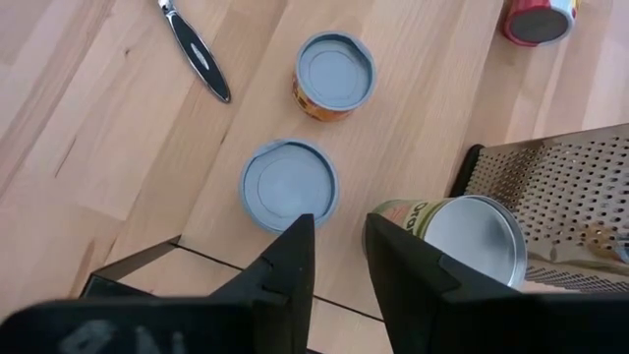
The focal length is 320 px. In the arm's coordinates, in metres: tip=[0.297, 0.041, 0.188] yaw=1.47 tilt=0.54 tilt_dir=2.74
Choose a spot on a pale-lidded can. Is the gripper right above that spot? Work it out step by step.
Pale-lidded can: pixel (464, 224)
Going straight down, the gripper lands at: (288, 228)
Gap right in the image ≈ 0.088 m
Gap up in the image ≈ 0.003 m
Image right, in the arm's axes = (cos(yaw), sin(yaw)) = (cos(1.47), sin(1.47)) = (0.101, 0.995)
Image up, in the arm's axes = (-sin(yaw), cos(yaw)) = (-0.995, 0.101)
Move = gap right × image right + gap up × image up = 0.088 × (0.101, 0.995) + 0.003 × (-0.995, 0.101) = (0.006, 0.088) m
New position = tip + move = (0.297, 0.041) + (0.006, 0.088) = (0.303, 0.129) m
Distance to move = √(0.006² + 0.088²) = 0.088 m
Lined up (within 0.02 m)? 0.088 ≥ 0.02, so no
